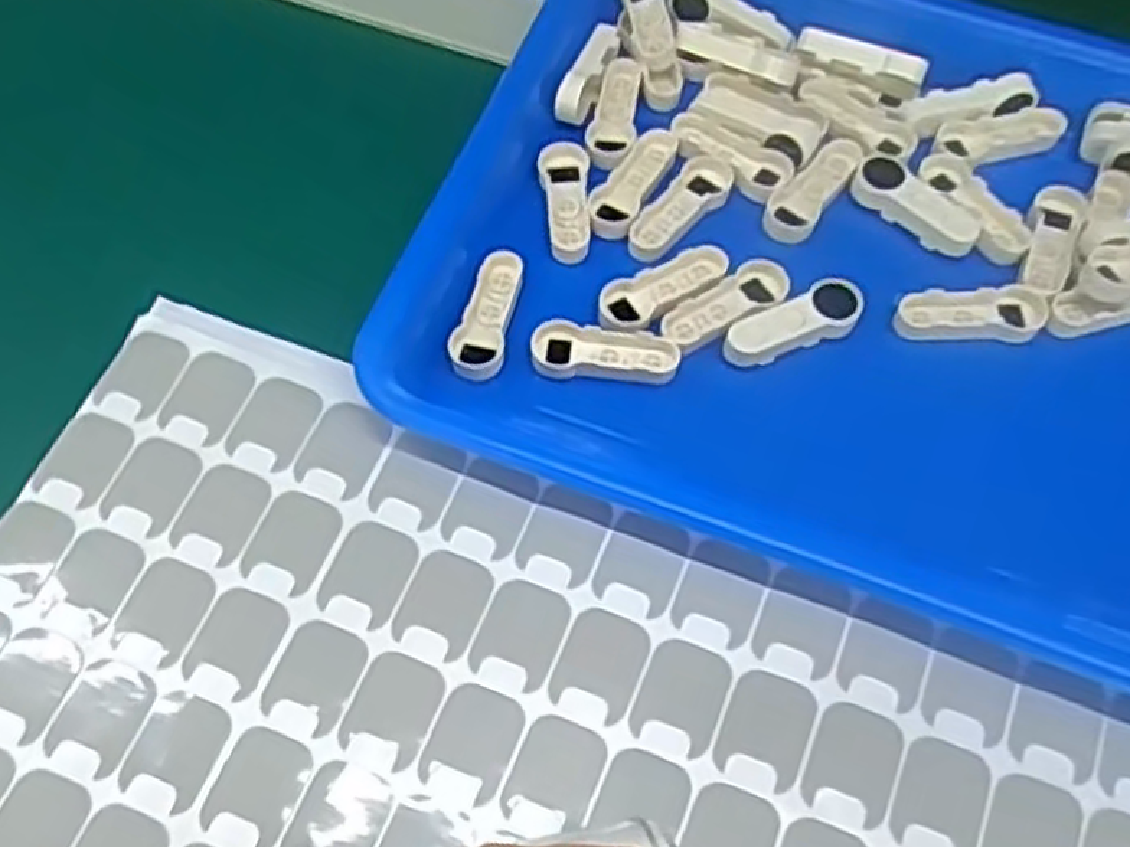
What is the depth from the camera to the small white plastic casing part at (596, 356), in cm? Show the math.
Opposite edges: (529, 346), (681, 362)
True size parallel to the image plane ≈ 5.3 cm
Size in the image = √((681 − 529)² + (362 − 346)²) = 153 px
Focal length ≈ 1070 px
Distance from the camera = focal length × true size ÷ size in the image = 1070 × 5.3 ÷ 153 = 37.1 cm
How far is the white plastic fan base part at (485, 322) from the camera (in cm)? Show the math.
Opposite edges: (500, 249), (468, 379)
True size parallel to the image plane ≈ 4.7 cm
Size in the image = √((500 − 468)² + (379 − 249)²) = 134 px
Distance from the camera = focal length × true size ÷ size in the image = 1070 × 4.7 ÷ 134 = 37.5 cm
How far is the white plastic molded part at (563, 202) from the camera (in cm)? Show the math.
Opposite edges: (563, 142), (565, 264)
True size parallel to the image plane ≈ 4.6 cm
Size in the image = √((565 − 563)² + (264 − 142)²) = 122 px
Distance from the camera = focal length × true size ÷ size in the image = 1070 × 4.6 ÷ 122 = 40.3 cm
